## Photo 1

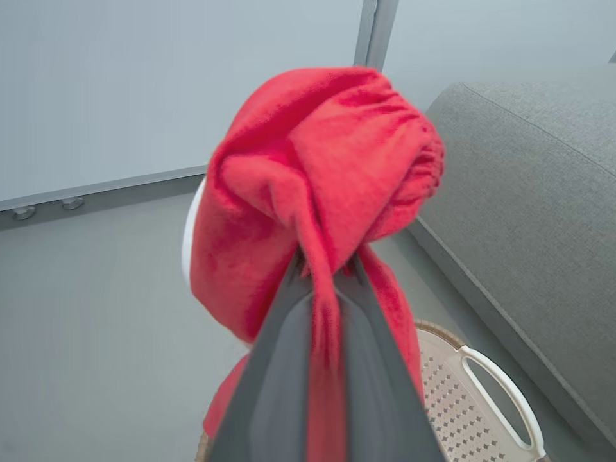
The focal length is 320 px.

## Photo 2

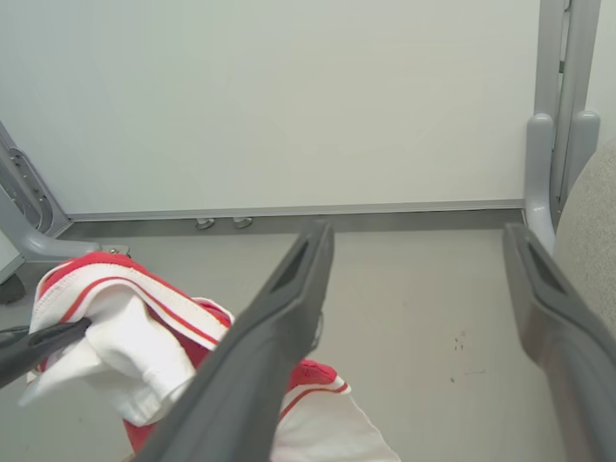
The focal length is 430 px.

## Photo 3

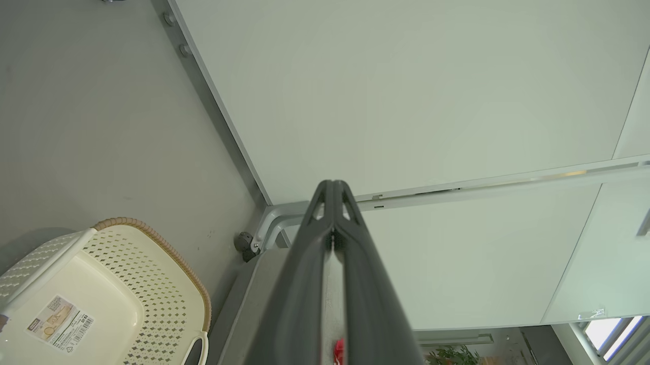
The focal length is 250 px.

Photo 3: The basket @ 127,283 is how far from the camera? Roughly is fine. 457 millimeters
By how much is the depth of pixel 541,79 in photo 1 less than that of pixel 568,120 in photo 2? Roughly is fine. 160 millimeters
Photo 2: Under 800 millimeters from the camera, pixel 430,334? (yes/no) yes
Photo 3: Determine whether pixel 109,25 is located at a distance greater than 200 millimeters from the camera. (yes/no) yes
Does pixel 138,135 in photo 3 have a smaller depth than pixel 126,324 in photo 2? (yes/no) no
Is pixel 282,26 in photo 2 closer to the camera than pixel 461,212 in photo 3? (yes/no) yes
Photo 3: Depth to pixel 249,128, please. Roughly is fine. 791 millimeters
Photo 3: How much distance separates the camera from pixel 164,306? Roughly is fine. 487 millimeters
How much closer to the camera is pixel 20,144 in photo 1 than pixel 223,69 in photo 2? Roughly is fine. 207 millimeters
